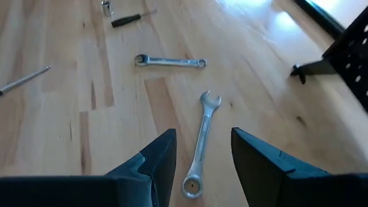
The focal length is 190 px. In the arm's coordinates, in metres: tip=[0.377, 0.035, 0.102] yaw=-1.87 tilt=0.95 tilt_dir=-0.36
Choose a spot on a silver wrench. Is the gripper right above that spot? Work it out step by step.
Silver wrench: at (201, 144)
Spot straight below the gripper: (187, 177)
Gap right in the image ≈ 0.016 m
Gap up in the image ≈ 0.039 m
Image right, in the arm's axes = (cos(yaw), sin(yaw)) = (cos(-1.87), sin(-1.87)) = (-0.295, -0.956)
Image up, in the arm's axes = (-sin(yaw), cos(yaw)) = (0.956, -0.295)
Move = gap right × image right + gap up × image up = 0.016 × (-0.295, -0.956) + 0.039 × (0.956, -0.295) = (0.033, -0.027) m
Goal = tip + move = (0.377, 0.035) + (0.033, -0.027) = (0.410, 0.008) m
Length of the move = √(0.033² + (-0.027)²) = 0.043 m
Lined up (within 0.02 m)? 0.043 ≥ 0.02, so no
